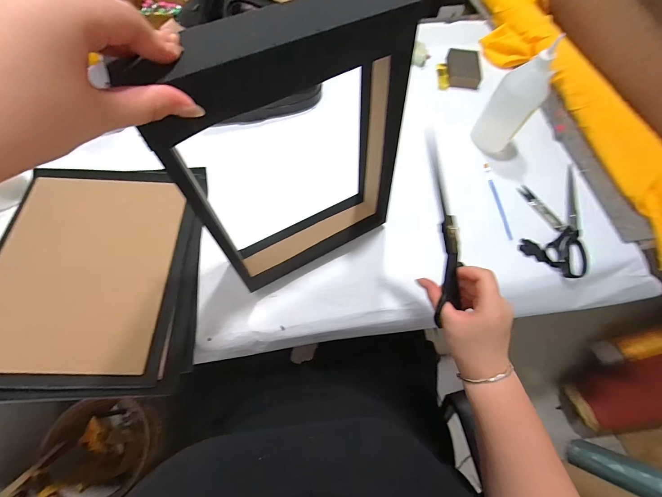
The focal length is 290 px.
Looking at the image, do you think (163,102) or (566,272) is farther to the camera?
(566,272)

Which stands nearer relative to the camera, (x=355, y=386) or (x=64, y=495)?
(x=355, y=386)

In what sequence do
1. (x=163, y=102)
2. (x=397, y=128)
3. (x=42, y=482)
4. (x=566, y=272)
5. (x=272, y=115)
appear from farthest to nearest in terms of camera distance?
(x=42, y=482) > (x=272, y=115) > (x=566, y=272) > (x=397, y=128) > (x=163, y=102)

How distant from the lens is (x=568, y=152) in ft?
1.984

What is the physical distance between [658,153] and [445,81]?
412 millimetres

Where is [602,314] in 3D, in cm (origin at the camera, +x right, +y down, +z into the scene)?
(93.0, 22.4, 100.7)

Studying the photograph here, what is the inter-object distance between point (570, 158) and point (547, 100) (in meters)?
0.144

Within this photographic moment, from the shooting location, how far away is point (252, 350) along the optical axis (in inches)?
17.50

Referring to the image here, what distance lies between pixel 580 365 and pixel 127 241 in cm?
157.1

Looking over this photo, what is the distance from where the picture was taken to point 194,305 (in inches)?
17.55

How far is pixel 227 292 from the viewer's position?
1.479 ft

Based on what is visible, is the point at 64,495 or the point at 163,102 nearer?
the point at 163,102

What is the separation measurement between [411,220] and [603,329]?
105.8 centimetres

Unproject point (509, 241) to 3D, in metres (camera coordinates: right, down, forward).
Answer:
(0.317, -0.013, 0.521)

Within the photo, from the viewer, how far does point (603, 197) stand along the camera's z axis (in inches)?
22.39

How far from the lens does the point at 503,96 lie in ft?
1.727

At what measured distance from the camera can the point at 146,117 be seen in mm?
184

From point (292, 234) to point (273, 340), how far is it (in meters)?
0.169

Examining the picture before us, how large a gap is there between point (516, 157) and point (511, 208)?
10.6 cm

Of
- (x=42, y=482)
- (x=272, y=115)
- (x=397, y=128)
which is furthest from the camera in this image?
(x=42, y=482)

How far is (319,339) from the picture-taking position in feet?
1.502

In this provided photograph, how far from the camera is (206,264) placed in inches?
18.46

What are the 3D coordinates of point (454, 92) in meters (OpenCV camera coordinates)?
(0.276, -0.346, 0.654)
